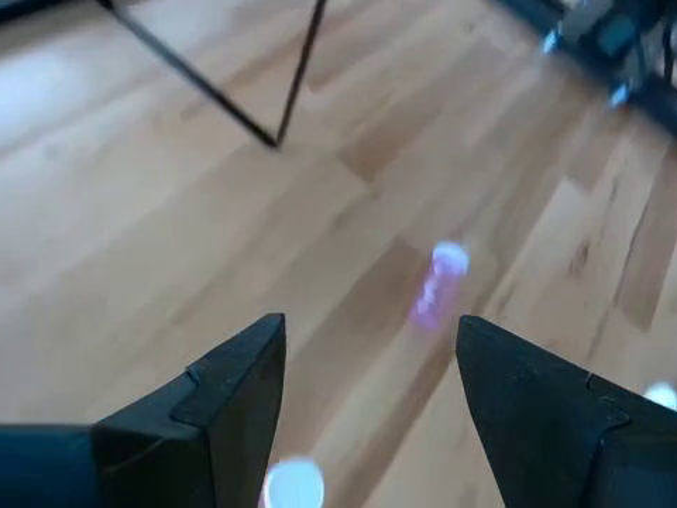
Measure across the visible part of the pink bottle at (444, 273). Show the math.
Actual size ≈ 6.7 cm
Edge pixels: (425, 326), (456, 243)
Apparent size = sqrt((456 - 425)^2 + (326 - 243)^2) = 89 px
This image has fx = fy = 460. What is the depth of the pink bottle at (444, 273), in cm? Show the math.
Distance = focal length * actual size / apparent size = 460 * 6.7 / 89 = 34.6 cm
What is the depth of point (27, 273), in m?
0.26
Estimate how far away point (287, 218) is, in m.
0.33
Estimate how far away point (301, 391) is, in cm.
28.0
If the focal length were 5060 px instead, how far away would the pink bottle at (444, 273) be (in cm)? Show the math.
Distance = focal length * actual size / apparent size = 5060 * 6.7 / 89 = 380.9 cm
